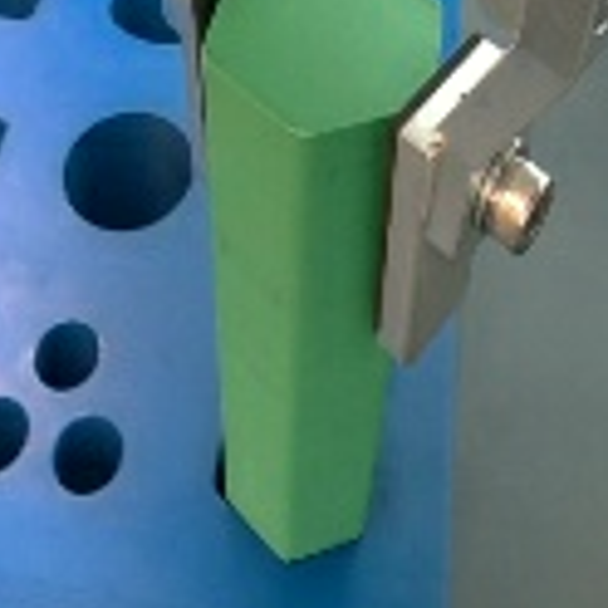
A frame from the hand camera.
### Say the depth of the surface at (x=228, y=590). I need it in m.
About 0.183m.

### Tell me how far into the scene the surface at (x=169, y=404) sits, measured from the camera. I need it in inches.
About 8.2in.

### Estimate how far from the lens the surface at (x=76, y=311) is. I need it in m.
About 0.223m.

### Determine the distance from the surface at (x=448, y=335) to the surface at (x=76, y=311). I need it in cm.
About 11.0cm.

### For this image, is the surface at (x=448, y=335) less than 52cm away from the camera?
Yep.

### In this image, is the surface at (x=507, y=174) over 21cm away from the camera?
Nope.

